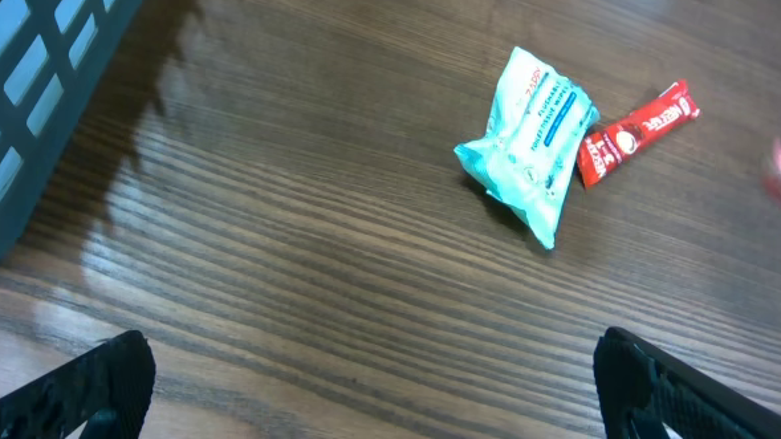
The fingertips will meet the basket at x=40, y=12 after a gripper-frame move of twelve centimetres to the left, seven centimetres up and ten centimetres forward.
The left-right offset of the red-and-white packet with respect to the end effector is seventeen centimetres to the right.
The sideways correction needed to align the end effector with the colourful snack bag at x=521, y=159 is nine centimetres to the right.
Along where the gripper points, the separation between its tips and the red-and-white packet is twenty-three centimetres.
